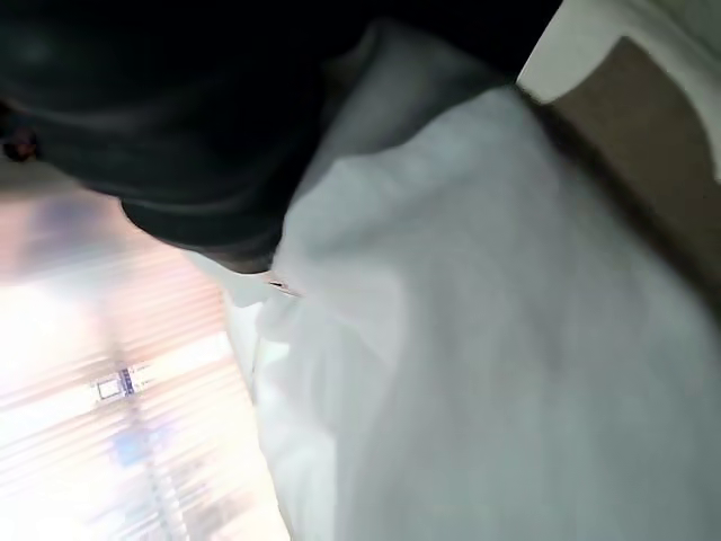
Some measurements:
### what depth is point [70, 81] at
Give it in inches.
Around 2.6 in.

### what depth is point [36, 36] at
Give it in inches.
Around 2.4 in.

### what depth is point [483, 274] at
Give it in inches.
Around 3.4 in.

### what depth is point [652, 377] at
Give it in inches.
Around 3.2 in.

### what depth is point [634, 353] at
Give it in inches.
Around 3.3 in.

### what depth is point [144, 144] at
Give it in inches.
Around 3.3 in.

